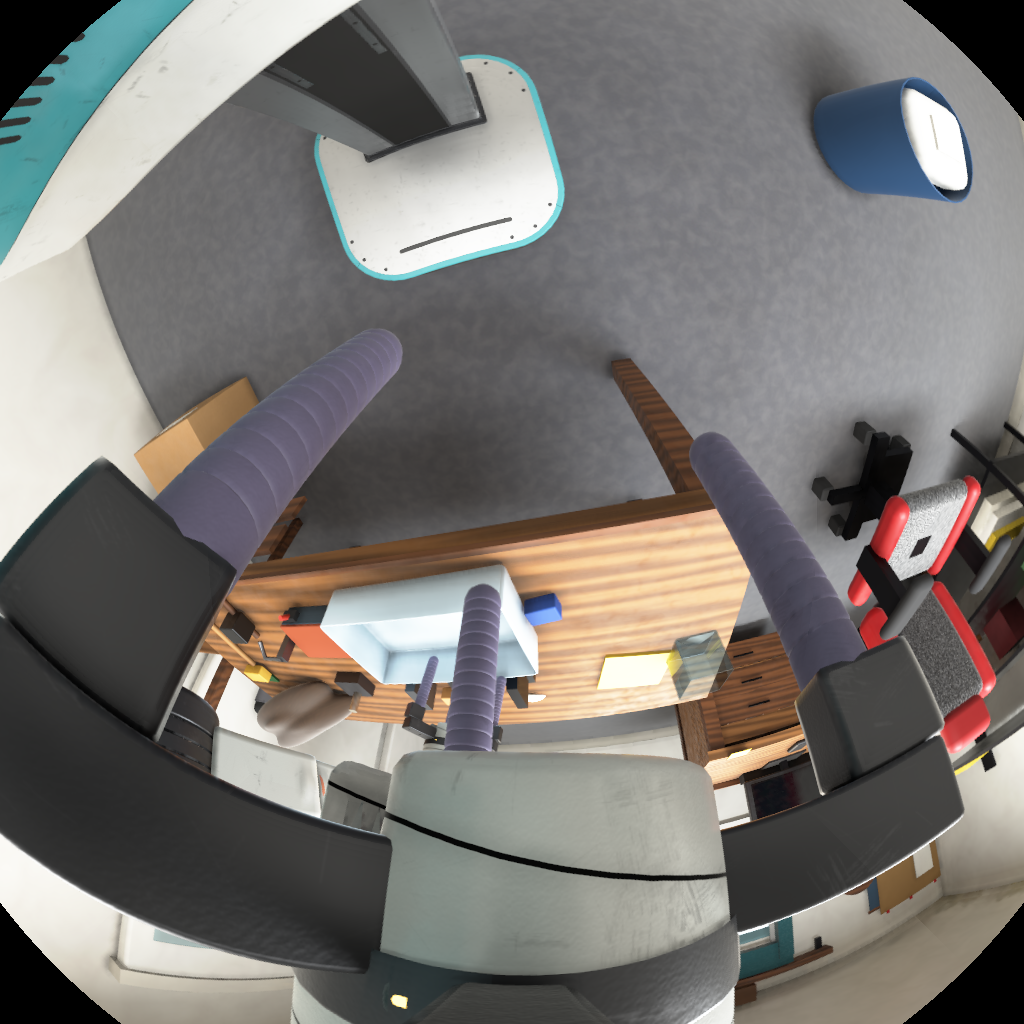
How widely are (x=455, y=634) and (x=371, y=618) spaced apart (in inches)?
7.07

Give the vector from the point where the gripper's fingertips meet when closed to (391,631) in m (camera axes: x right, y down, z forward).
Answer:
(-0.223, 0.230, 0.516)

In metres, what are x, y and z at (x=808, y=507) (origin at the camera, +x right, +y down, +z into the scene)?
(1.317, -0.020, 1.376)

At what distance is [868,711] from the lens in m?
0.041

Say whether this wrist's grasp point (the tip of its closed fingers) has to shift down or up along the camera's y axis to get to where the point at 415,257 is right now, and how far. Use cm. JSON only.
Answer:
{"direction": "up", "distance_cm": 53.4}

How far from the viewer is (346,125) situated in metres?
0.356

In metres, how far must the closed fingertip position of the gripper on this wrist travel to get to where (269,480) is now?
0.100

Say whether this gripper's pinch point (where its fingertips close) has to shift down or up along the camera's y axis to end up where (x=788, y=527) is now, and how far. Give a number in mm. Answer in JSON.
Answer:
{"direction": "down", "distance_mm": 18}

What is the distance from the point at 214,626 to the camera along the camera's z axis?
72.6cm

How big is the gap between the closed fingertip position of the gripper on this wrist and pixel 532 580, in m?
0.434

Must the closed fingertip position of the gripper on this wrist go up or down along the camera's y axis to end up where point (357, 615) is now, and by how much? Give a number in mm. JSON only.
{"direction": "down", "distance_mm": 166}

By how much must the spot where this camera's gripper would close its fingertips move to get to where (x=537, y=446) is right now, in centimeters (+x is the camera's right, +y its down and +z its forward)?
(7.9, -20.4, 113.5)

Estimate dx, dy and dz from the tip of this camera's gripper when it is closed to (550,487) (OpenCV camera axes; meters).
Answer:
(0.132, -0.074, 1.237)

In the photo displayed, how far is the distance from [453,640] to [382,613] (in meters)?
0.187

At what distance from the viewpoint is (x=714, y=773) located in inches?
60.72

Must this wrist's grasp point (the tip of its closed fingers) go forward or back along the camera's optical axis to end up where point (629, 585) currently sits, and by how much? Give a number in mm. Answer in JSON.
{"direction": "forward", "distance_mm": 420}

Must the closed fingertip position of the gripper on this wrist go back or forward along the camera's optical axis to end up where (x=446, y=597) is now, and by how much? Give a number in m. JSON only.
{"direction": "forward", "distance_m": 0.369}

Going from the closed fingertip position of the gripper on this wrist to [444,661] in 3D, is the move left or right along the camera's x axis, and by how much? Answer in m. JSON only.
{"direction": "left", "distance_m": 0.127}

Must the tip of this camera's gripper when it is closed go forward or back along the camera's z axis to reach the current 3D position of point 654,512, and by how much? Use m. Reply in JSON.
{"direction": "forward", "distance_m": 0.367}

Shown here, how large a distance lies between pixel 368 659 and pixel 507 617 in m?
0.318
